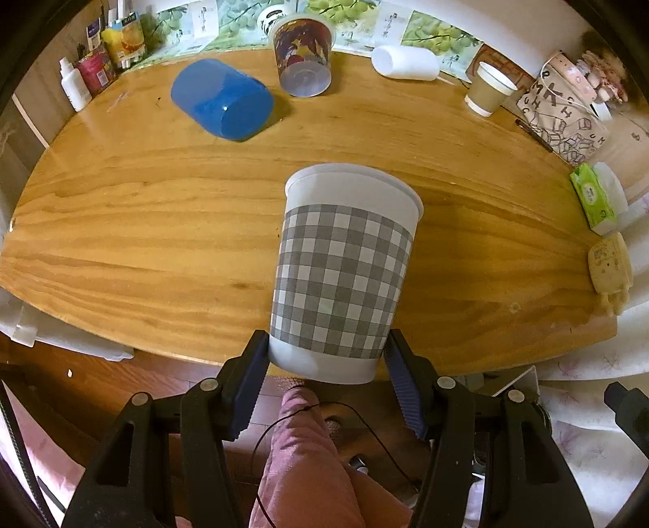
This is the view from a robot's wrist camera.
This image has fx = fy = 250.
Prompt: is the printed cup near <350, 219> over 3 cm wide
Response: Yep.

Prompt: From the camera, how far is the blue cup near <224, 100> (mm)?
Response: 159 mm.

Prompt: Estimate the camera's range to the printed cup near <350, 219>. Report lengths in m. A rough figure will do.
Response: 0.09 m.

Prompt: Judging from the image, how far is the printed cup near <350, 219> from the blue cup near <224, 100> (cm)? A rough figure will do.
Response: 17 cm.

